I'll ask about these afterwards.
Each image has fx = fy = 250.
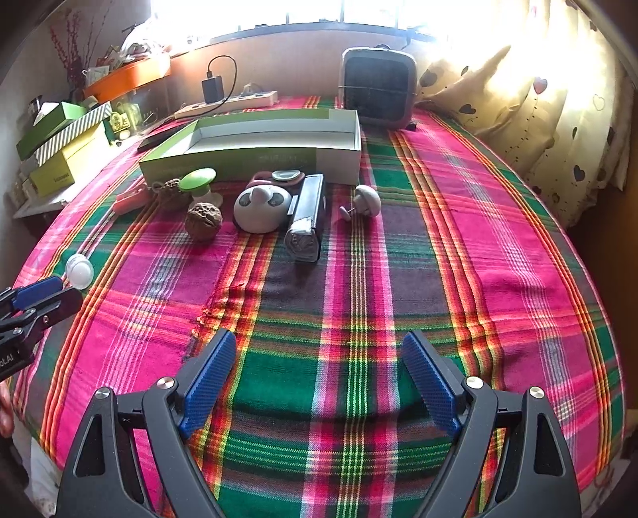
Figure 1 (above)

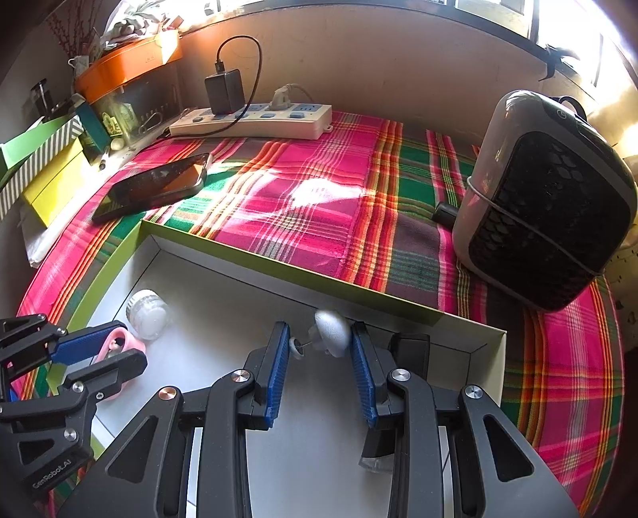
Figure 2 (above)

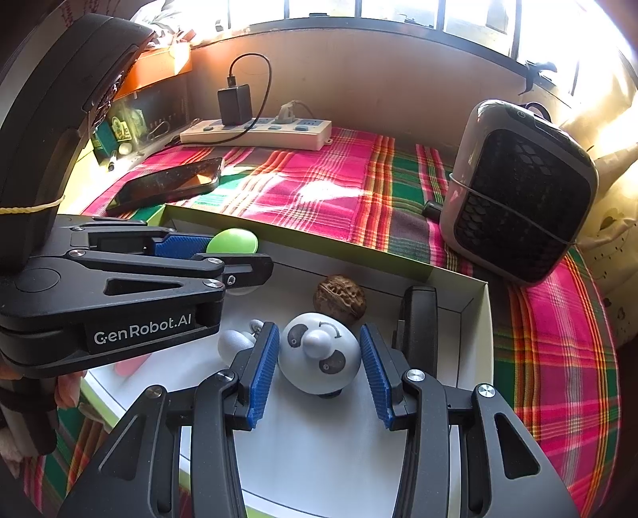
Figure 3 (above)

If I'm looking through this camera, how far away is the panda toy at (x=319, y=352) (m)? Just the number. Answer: 0.111
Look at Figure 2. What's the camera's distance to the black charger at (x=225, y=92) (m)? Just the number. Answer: 0.257
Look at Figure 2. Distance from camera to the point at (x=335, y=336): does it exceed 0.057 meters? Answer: yes
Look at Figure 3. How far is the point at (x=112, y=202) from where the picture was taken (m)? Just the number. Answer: 0.228
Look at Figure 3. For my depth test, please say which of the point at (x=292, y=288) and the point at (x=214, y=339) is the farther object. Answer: point at (x=292, y=288)
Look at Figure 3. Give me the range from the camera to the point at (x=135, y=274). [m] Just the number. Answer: 0.067
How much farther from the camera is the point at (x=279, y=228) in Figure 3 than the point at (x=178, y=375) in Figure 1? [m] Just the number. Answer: 0.077
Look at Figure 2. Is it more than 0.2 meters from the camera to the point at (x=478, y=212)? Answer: no
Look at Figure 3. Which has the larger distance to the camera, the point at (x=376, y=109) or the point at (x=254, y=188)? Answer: point at (x=376, y=109)
